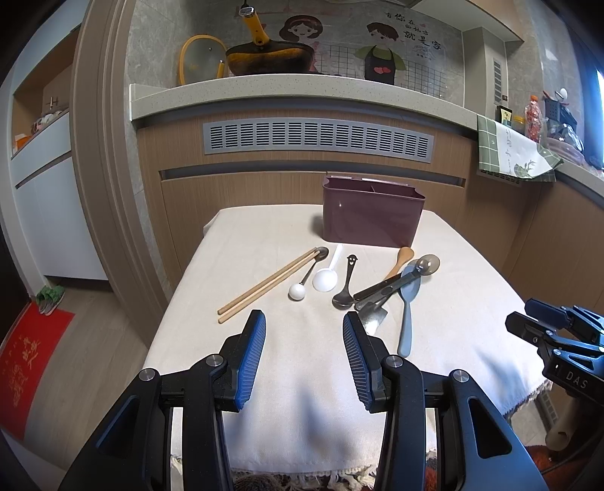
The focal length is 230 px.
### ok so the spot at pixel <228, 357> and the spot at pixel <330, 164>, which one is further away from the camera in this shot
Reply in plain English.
Between the spot at pixel <228, 357> and the spot at pixel <330, 164>, the more distant from the lens is the spot at pixel <330, 164>.

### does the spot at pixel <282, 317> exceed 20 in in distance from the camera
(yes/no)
No.

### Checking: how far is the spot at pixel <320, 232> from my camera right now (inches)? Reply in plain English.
The depth of the spot at pixel <320, 232> is 18.2 in.

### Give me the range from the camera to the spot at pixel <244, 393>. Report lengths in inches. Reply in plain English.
The spot at pixel <244, 393> appears at a camera distance of 2.8 in.

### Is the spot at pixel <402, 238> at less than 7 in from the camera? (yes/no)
No.

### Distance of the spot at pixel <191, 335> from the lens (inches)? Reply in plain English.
Looking through the camera, the spot at pixel <191, 335> is about 9.5 in away.

